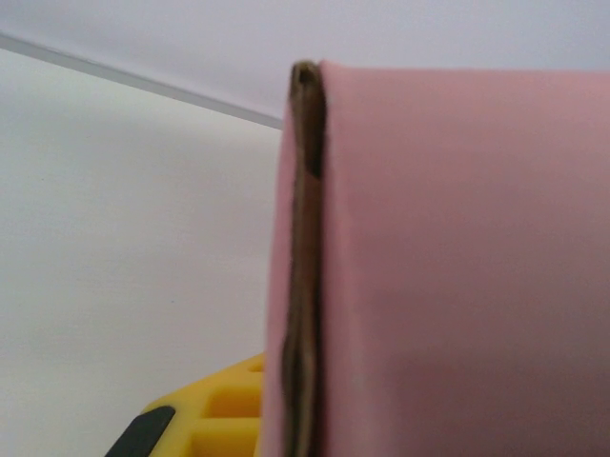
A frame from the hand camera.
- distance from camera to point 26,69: 310 millimeters.
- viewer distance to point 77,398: 206 millimeters.
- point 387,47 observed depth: 432 millimeters.
